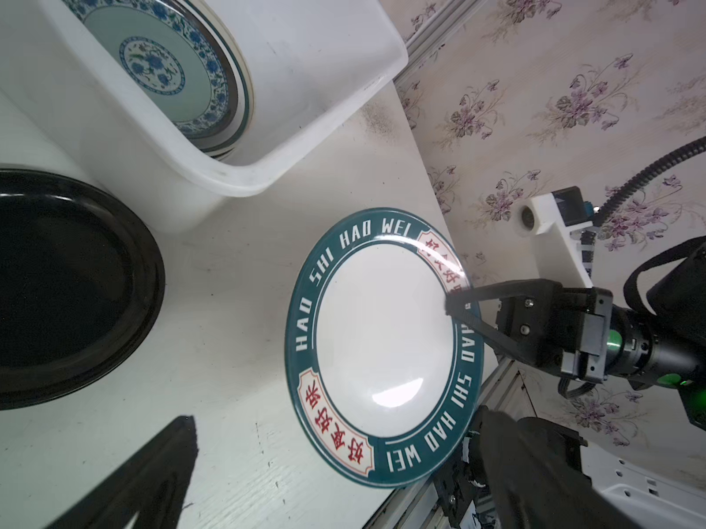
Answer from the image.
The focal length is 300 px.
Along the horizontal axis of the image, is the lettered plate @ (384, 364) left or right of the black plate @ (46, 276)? Right.
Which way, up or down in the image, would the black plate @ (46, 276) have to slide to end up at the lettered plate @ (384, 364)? Down.
